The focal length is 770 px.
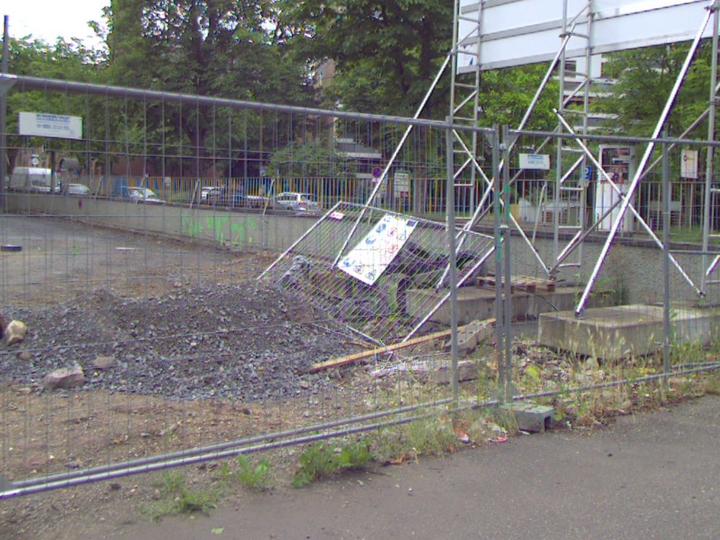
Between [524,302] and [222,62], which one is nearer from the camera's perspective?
[524,302]

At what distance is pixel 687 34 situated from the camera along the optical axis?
9.47m

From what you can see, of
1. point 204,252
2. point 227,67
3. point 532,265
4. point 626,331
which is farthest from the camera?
point 227,67

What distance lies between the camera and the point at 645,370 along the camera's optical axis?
6837 mm

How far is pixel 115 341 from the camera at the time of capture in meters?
6.08

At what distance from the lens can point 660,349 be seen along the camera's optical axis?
21.5 ft

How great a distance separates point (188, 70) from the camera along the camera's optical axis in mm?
28069

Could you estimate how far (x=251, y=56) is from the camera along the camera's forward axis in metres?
26.0

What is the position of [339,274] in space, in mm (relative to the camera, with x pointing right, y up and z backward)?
(-305, -55, -10530)

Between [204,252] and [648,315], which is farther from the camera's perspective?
[204,252]

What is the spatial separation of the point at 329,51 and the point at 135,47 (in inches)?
411

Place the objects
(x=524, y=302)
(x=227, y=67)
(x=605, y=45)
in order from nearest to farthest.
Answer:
(x=524, y=302)
(x=605, y=45)
(x=227, y=67)

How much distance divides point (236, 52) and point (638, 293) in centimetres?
1980

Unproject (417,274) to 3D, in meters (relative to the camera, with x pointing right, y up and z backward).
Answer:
(0.71, -0.05, -10.04)

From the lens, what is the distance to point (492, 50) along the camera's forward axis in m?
11.9

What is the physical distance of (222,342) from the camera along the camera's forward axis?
691 cm

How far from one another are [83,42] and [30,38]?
1880cm

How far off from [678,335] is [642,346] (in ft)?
2.27

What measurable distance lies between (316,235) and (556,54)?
721cm

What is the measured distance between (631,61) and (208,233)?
20963 millimetres

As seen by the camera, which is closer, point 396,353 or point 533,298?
point 396,353

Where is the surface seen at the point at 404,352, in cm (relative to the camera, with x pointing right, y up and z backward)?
(44, -83, -838)

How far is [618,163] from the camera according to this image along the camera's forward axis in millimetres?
33570
